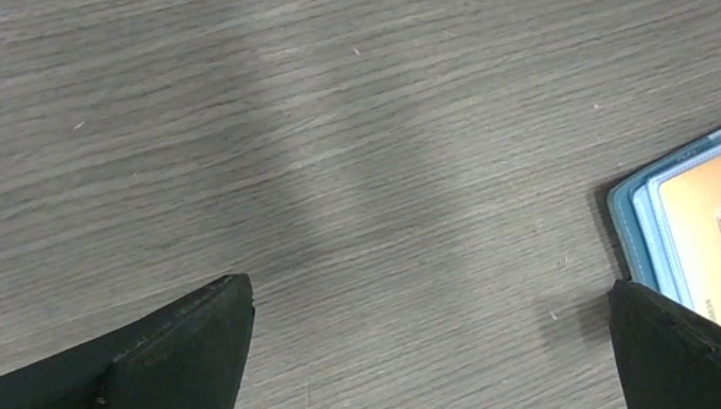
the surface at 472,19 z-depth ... 8.9 inches
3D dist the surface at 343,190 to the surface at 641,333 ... 5.0 inches
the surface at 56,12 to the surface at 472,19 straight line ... 5.4 inches
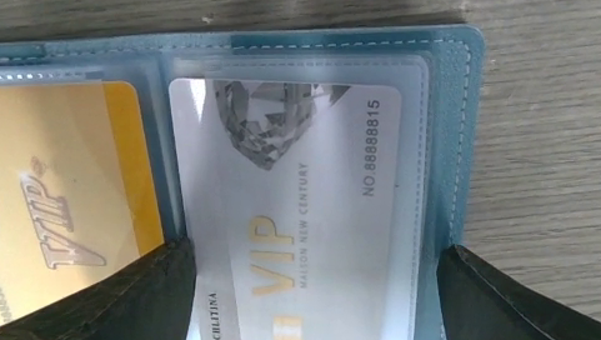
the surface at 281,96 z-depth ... 4.9 inches
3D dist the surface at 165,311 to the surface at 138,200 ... 1.2 inches
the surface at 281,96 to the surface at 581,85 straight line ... 3.1 inches
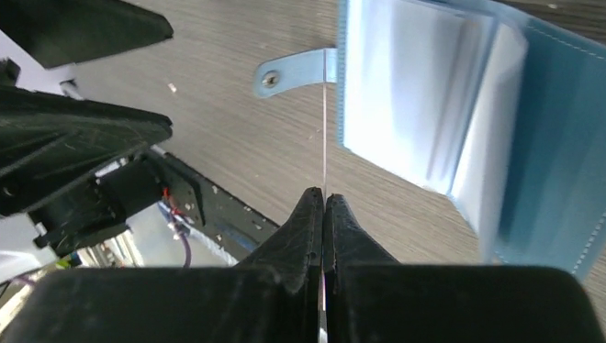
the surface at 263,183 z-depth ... 14.4 inches
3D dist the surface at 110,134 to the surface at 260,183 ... 8.0 inches
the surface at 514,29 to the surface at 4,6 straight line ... 9.1 inches
